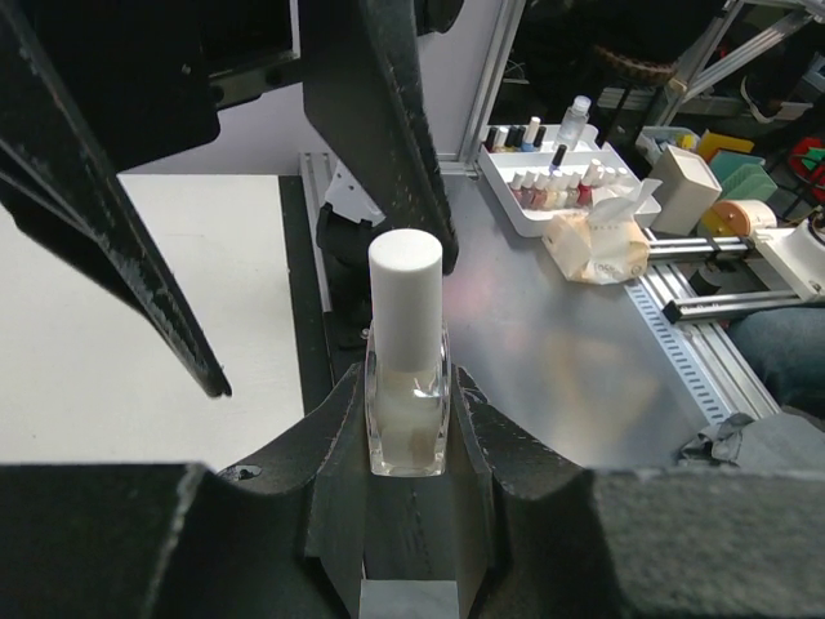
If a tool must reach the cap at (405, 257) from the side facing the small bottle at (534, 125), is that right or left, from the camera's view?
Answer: right
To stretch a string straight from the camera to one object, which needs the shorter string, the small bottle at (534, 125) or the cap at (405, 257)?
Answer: the cap
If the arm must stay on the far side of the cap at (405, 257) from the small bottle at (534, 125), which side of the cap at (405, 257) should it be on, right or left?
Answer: left
